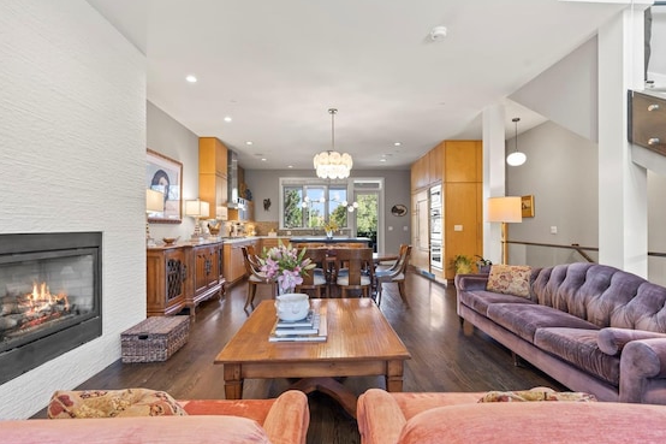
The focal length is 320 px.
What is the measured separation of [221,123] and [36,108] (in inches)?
141

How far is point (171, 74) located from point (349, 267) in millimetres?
3165

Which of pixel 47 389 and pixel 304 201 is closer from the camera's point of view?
pixel 47 389

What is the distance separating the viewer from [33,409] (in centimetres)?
212

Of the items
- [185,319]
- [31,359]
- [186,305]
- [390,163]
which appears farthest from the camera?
[390,163]

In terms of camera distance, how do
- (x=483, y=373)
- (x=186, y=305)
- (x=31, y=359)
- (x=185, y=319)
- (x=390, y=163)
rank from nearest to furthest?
(x=31, y=359)
(x=483, y=373)
(x=185, y=319)
(x=186, y=305)
(x=390, y=163)

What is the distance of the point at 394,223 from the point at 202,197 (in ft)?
19.4

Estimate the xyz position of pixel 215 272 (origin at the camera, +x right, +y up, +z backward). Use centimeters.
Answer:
(-193, -83, -534)

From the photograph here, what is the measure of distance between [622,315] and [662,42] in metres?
2.56

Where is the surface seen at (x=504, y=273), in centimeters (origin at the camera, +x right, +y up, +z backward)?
(191, -57, -353)

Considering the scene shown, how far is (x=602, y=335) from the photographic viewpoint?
1827 mm

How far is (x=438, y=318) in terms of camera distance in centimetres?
416

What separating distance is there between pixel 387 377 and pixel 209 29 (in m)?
3.18

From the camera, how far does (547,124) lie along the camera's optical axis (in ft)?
18.9

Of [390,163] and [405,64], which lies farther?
[390,163]

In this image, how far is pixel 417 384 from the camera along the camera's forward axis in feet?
7.82

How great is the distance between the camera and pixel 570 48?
3.25 meters

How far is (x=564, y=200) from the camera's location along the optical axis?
18.0 ft

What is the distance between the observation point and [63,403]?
841mm

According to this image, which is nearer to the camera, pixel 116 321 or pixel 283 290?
pixel 283 290

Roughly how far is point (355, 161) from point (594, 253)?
5819mm

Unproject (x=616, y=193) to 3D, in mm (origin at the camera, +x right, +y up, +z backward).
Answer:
(2511, 257, -2789)

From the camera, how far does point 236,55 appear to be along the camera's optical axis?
132 inches
